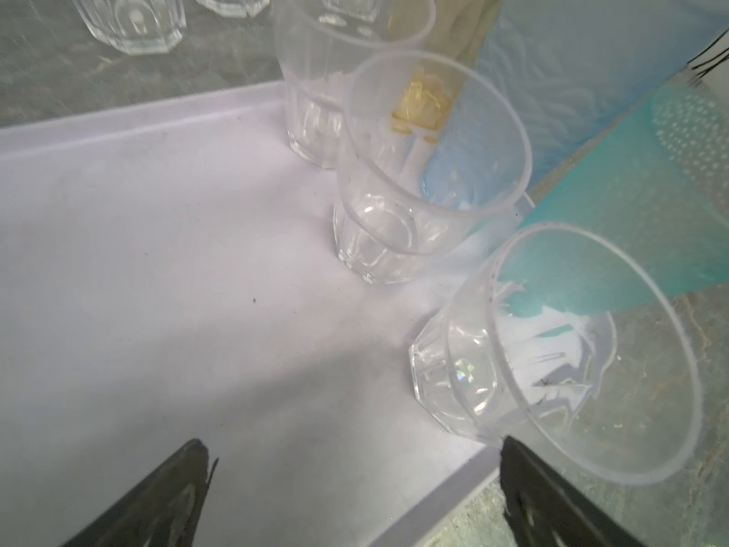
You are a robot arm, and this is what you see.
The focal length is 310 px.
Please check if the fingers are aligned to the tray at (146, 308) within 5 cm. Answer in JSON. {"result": false}
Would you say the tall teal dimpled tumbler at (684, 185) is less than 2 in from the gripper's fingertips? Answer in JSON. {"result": false}
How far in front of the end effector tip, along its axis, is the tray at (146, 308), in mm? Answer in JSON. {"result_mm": 76}
